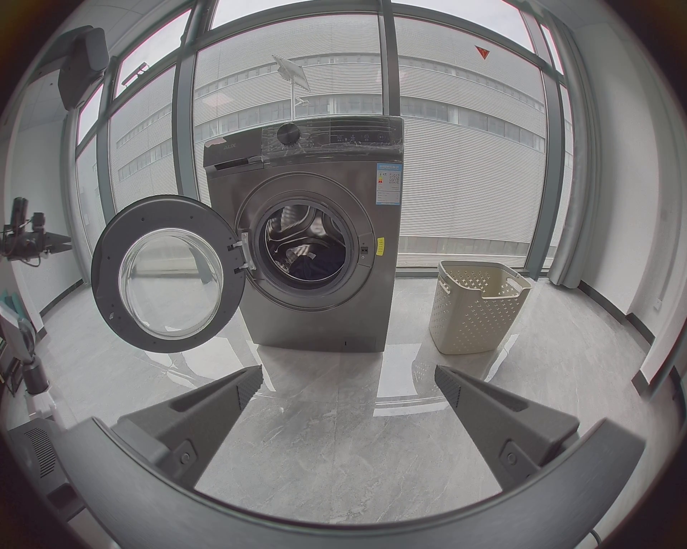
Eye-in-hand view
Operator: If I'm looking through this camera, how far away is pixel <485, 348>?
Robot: 0.676 meters
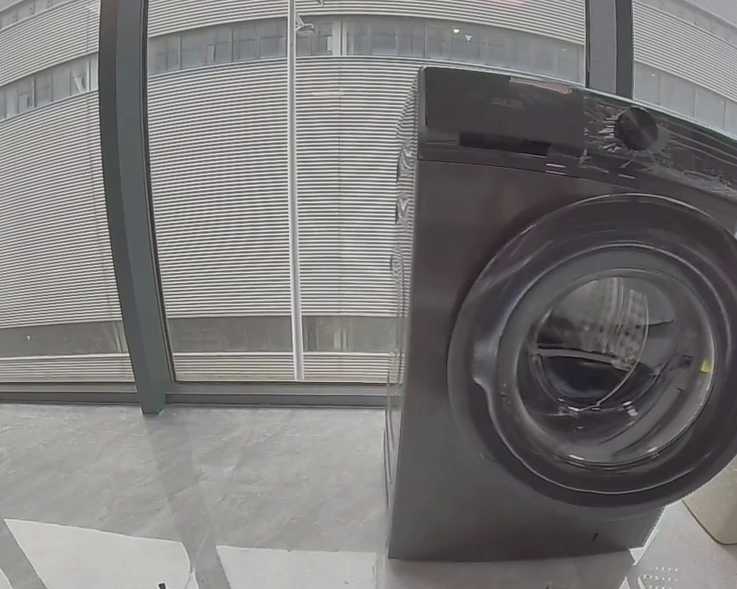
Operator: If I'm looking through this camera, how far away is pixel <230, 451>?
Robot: 1.027 meters
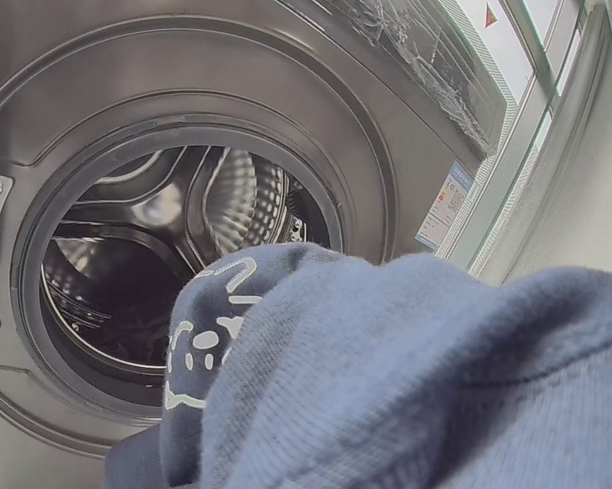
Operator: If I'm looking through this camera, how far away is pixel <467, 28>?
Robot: 0.309 meters
